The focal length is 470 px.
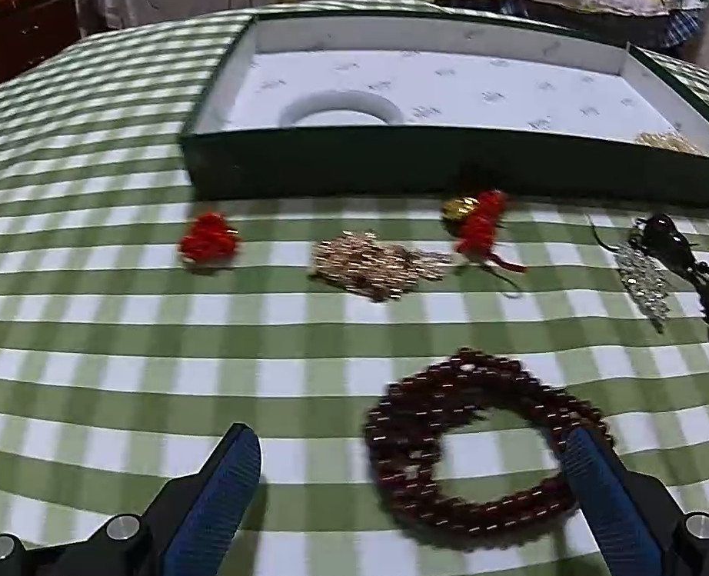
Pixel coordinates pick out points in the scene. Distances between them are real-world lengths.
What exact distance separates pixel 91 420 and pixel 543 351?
6.24 inches

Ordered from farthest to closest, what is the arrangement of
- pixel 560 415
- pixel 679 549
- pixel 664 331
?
1. pixel 664 331
2. pixel 560 415
3. pixel 679 549

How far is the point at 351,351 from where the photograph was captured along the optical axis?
0.518ft

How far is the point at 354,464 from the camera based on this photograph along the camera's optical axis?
5.13 inches

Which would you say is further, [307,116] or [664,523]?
[307,116]

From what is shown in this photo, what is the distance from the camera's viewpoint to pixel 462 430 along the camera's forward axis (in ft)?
0.45

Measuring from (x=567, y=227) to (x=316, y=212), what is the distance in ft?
0.38

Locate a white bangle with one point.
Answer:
(338, 108)

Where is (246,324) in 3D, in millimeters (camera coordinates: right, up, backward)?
(-39, -13, -166)

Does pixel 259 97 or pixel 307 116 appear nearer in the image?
pixel 307 116

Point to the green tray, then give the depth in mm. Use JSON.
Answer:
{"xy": [492, 170], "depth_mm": 206}

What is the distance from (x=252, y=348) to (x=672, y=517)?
0.437 feet

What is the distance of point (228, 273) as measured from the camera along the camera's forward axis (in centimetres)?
18.3

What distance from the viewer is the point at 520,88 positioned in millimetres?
313

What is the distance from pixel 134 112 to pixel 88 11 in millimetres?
2208

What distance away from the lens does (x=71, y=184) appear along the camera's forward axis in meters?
0.23

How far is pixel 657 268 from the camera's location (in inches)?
7.37

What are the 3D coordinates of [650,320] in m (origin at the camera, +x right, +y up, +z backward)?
(0.120, -0.012, -0.166)

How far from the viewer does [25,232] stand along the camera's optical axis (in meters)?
0.20

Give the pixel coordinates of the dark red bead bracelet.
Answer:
(477, 451)
